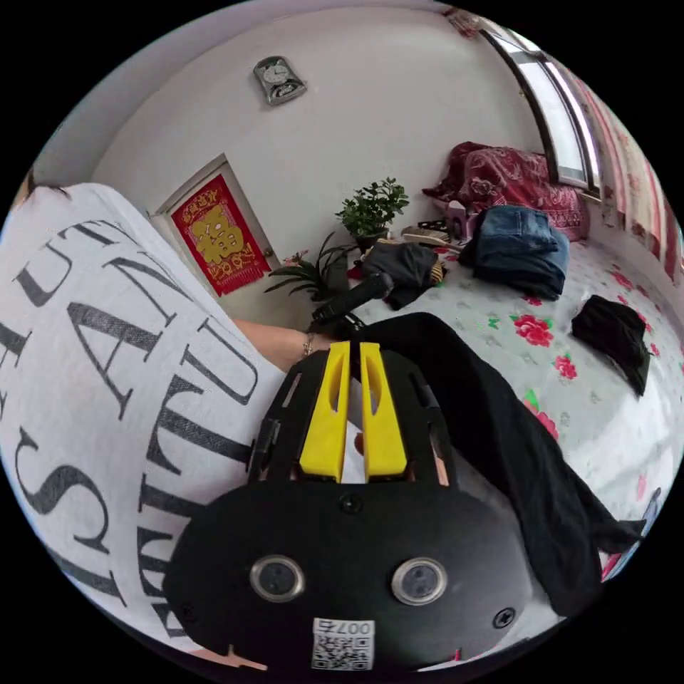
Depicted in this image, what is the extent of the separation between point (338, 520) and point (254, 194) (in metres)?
1.49

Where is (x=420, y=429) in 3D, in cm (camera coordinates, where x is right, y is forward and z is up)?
(2.8, 6.8, -3.0)

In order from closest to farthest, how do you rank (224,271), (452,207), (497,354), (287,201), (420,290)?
(497,354) → (420,290) → (452,207) → (287,201) → (224,271)

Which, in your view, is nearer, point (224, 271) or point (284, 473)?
point (284, 473)

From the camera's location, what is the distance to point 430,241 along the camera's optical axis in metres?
0.91

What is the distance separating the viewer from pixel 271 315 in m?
1.74

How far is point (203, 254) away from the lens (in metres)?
1.26

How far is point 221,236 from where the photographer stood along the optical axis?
1203mm

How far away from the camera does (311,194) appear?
1.02 meters

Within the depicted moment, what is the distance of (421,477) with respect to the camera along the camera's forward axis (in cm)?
5.3

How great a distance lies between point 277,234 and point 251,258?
34.0cm

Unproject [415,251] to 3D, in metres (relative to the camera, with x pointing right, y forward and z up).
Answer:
(0.253, 0.643, 0.348)

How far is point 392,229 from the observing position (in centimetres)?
116.9

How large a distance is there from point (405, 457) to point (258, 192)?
4.838 ft

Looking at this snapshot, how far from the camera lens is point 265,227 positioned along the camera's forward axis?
44.76 inches

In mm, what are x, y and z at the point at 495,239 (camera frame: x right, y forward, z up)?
(479, 470, 343)

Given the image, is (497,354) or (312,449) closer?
(312,449)

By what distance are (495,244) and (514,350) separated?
34.4 centimetres

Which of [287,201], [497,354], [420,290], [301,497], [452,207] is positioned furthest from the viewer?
[287,201]

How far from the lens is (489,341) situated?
0.45m

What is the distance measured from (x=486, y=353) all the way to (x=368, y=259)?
1.694 ft

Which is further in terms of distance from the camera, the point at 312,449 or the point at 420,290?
the point at 420,290

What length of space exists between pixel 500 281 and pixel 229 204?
1633mm
